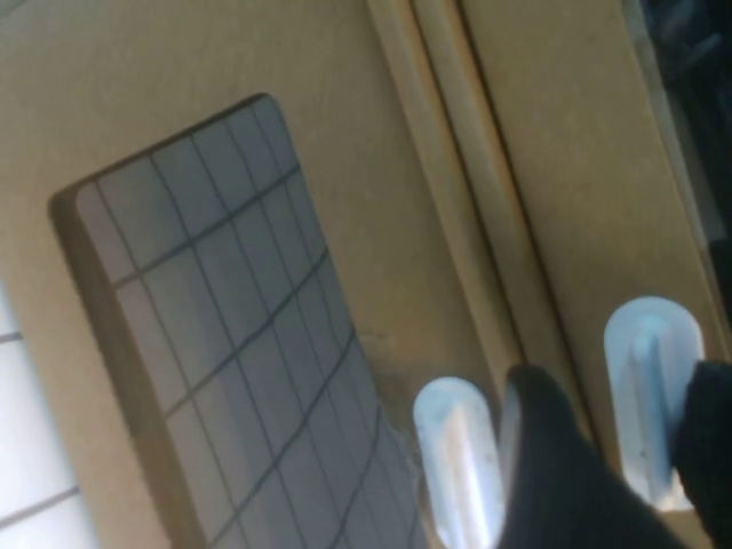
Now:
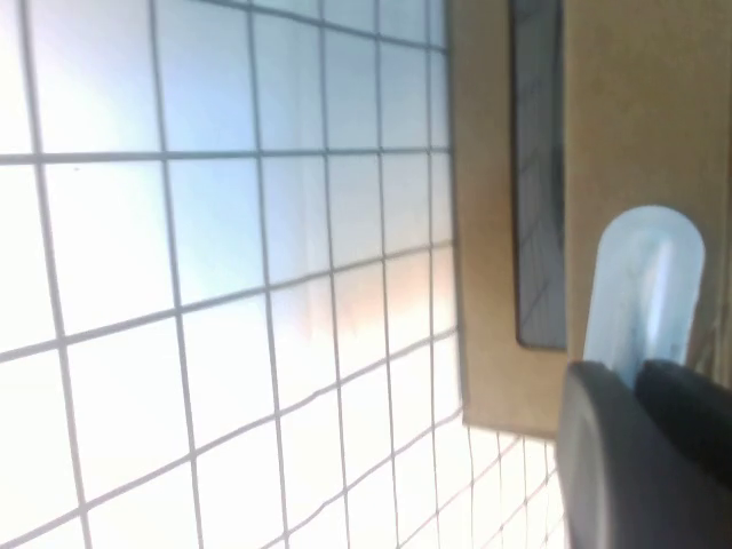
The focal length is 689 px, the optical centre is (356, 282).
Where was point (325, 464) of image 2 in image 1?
out of view
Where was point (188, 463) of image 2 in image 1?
out of view
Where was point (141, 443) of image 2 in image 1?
out of view
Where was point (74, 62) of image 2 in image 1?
out of view
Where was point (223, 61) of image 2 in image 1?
out of view
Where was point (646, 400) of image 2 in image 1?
on the gripper
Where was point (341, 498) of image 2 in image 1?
out of view
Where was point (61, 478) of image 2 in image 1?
out of view
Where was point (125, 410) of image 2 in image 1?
out of view
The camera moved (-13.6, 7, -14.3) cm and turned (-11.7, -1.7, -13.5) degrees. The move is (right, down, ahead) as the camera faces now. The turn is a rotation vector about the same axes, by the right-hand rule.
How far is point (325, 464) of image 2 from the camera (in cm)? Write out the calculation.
In image 1: out of view, so can't triangulate
Depth by eye ≈ 28.8 cm
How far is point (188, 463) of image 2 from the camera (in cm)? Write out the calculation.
In image 1: out of view, so can't triangulate
Depth by eye ≈ 22.7 cm
